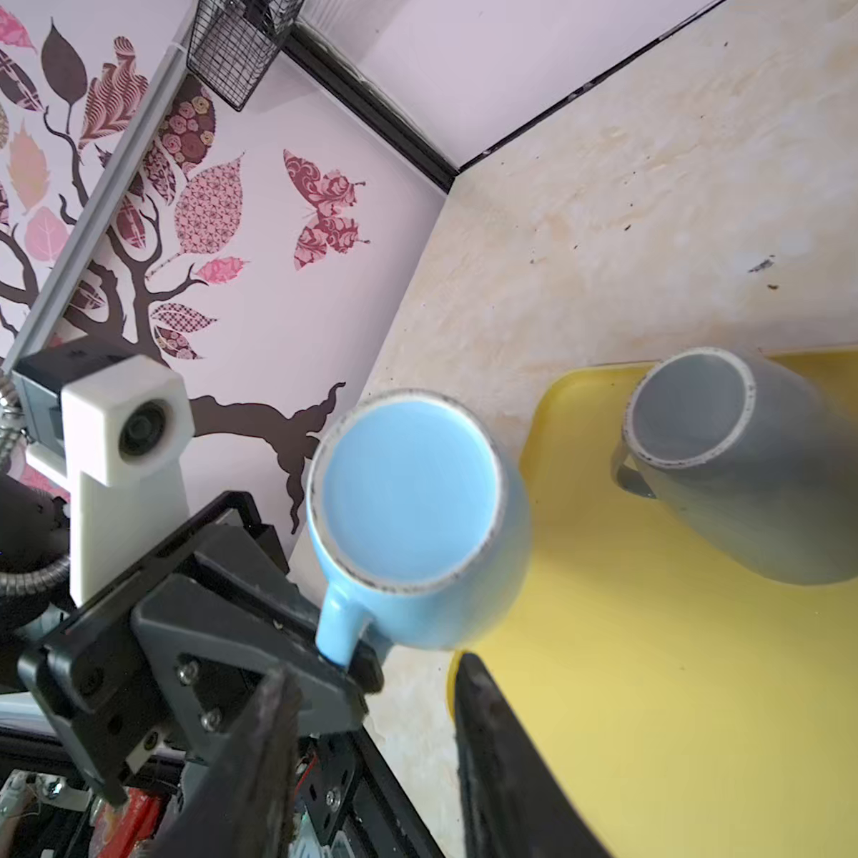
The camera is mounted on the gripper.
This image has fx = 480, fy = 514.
Toward which side edge of the image should the grey mug at 766,469 be moved to line up with the gripper?
Left.
Are the fingertips left or right of the yellow tray at 742,713 from this viewpoint?
Left.
Relative to the light blue mug at 417,508, is the gripper on the right? Yes or no?
No.
To be placed on the grey mug at 766,469, does the yellow tray at 742,713 have to go down or up in the frame?
Up.
